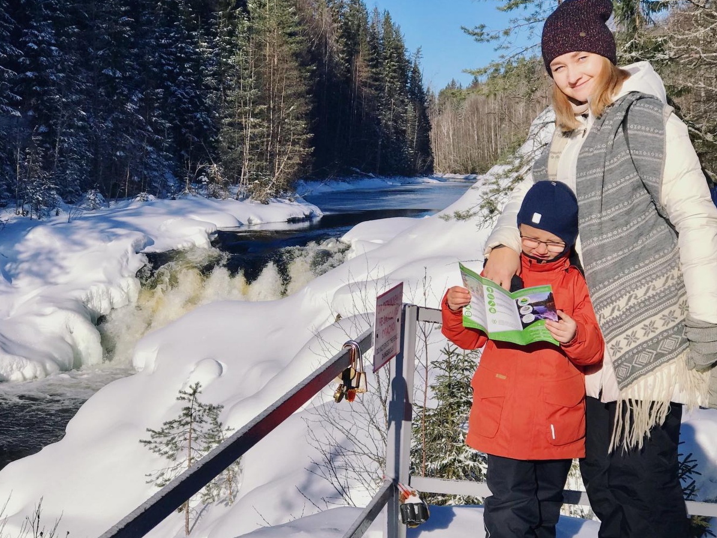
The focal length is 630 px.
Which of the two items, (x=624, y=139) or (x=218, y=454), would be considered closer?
(x=218, y=454)

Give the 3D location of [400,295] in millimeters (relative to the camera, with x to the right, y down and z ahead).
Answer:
(138, 86, 2049)

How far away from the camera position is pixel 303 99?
116ft

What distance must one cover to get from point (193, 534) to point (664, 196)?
664cm

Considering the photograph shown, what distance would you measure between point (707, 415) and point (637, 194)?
497cm

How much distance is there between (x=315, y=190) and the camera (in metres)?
41.2

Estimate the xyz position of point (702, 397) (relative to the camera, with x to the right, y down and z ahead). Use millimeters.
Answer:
(909, 340, 1622)

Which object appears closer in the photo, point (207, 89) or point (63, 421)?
point (63, 421)

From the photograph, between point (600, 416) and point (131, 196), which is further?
point (131, 196)

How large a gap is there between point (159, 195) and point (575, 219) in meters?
27.9

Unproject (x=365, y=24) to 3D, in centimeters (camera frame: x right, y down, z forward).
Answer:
(66, -2171, 5629)

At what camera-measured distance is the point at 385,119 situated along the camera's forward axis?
57.9m

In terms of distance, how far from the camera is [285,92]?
33983 millimetres

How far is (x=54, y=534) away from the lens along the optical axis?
8033 mm

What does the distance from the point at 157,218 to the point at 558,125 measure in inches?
740

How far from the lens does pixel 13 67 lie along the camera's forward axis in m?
23.3

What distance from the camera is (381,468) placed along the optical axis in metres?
6.56

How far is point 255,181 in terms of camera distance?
1151 inches

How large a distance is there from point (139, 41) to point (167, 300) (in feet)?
57.7

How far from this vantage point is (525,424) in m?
1.77

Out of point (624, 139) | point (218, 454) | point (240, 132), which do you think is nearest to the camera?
point (218, 454)

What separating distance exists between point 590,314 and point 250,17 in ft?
127

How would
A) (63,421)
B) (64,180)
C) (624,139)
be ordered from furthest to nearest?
(64,180) → (63,421) → (624,139)
